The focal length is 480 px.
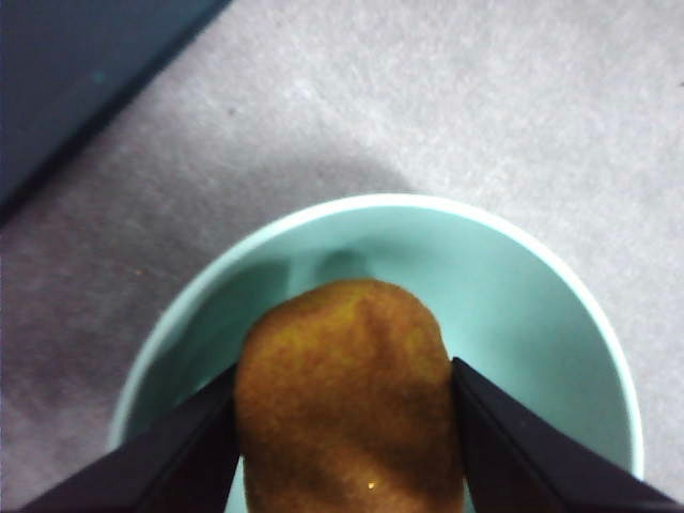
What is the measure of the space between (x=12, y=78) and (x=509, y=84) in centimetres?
16.7

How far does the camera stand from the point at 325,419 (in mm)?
91

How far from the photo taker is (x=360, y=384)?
94mm

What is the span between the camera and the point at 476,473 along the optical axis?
0.101 metres

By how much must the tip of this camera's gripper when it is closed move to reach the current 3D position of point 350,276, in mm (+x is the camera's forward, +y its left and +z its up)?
(34, 1, 23)

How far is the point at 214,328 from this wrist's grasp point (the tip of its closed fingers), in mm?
41

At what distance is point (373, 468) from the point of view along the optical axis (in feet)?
0.297

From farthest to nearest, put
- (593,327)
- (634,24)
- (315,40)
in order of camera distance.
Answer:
(634,24) → (315,40) → (593,327)

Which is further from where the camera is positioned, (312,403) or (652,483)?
(652,483)

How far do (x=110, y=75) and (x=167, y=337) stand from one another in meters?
0.094

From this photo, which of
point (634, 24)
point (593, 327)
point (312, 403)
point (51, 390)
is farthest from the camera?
point (634, 24)

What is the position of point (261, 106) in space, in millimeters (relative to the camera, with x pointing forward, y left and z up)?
(165, 30, 51)

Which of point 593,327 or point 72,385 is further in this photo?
point 72,385

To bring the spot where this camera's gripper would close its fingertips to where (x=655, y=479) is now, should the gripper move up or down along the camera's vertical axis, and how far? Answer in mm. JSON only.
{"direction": "down", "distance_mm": 54}

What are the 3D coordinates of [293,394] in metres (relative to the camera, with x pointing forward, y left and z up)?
(0.092, 0.011, -0.026)

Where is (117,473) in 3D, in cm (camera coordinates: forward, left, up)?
(7.5, 3.6, -3.3)

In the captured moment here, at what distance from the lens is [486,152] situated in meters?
0.179

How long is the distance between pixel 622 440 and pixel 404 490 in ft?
0.217

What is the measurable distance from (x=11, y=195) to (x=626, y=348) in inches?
8.47

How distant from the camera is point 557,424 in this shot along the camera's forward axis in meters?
0.138

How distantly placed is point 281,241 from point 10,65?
108 millimetres

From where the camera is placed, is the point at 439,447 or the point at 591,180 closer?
the point at 439,447

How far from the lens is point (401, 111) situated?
0.571 ft

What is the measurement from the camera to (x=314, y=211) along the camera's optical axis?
4.37 inches

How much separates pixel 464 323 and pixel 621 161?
95 millimetres

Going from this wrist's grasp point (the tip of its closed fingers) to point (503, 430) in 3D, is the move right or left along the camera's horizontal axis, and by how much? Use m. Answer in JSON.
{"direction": "right", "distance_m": 0.026}

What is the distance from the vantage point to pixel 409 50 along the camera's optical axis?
177 mm
